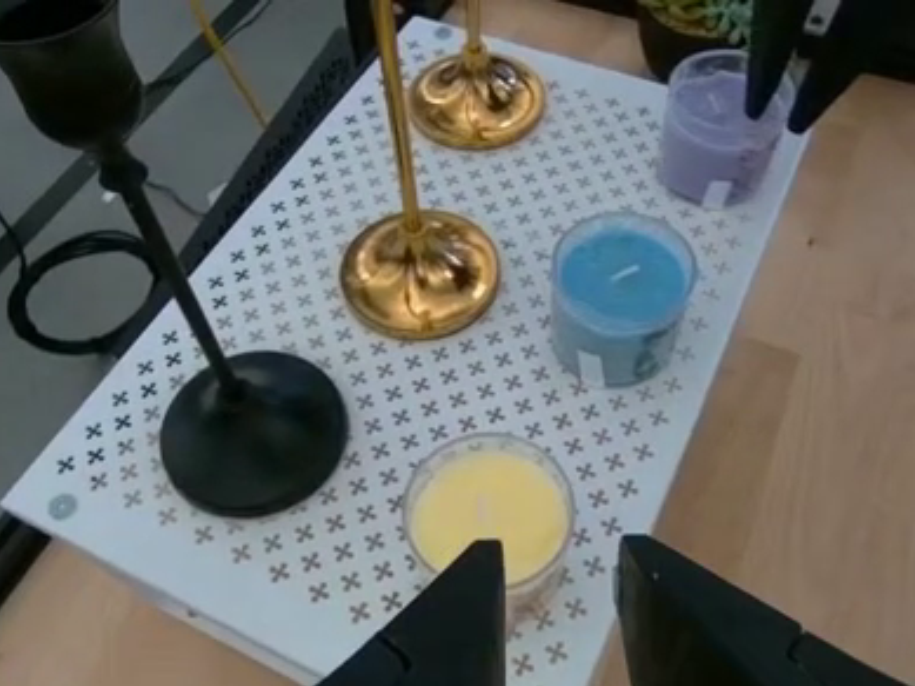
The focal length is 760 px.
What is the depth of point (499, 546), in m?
0.102
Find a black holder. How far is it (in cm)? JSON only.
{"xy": [255, 421], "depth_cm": 26.3}
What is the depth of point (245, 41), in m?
1.991
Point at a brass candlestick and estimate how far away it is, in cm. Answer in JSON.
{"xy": [481, 92], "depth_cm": 35.6}
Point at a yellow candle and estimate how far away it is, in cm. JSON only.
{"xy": [490, 494], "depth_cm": 22.7}
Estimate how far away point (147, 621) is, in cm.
38.9
